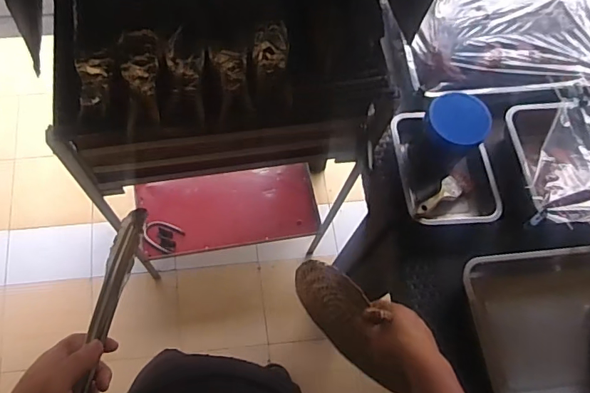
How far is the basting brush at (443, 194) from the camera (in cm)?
91.6
